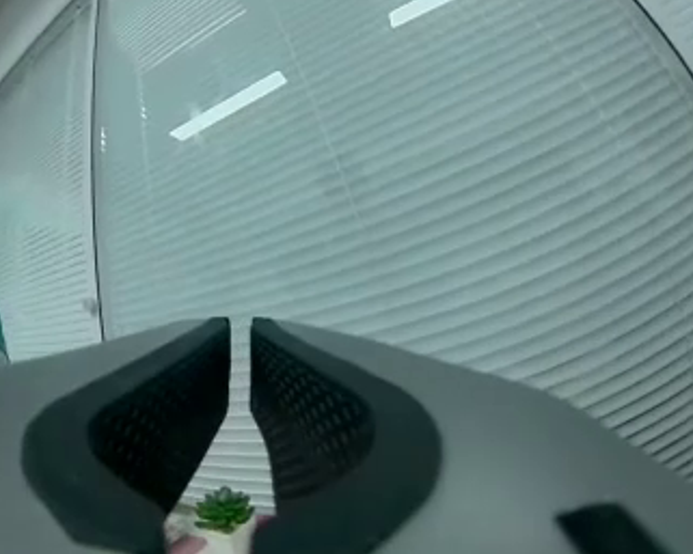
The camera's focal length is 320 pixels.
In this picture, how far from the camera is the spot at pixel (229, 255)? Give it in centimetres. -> 50.1 cm
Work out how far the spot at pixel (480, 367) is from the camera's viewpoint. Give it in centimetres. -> 42.6 cm
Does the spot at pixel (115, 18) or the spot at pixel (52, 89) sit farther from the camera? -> The spot at pixel (52, 89)
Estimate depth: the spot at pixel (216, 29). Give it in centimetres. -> 49.0 cm
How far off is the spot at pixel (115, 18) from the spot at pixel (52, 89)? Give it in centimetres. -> 35.8 cm
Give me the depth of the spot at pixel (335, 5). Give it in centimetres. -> 43.2 cm
